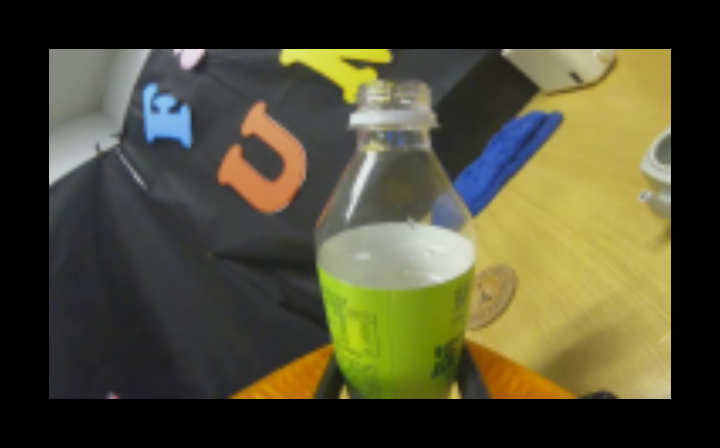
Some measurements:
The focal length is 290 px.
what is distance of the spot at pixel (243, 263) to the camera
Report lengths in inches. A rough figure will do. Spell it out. Thirty-five inches
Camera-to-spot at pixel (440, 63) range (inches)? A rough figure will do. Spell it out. Twenty-two inches
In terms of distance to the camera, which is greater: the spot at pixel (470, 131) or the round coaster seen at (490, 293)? The spot at pixel (470, 131)
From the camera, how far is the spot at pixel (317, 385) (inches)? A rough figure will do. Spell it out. Four inches
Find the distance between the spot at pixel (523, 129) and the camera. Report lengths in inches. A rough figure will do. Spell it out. Eighteen inches
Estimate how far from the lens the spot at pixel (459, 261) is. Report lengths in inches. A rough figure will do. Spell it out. Four inches
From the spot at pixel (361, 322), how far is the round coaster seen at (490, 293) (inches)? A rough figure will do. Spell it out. Ten inches
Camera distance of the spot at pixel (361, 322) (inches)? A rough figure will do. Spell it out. Four inches
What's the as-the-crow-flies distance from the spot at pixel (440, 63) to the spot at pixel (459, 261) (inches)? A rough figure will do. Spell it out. Twenty-six inches
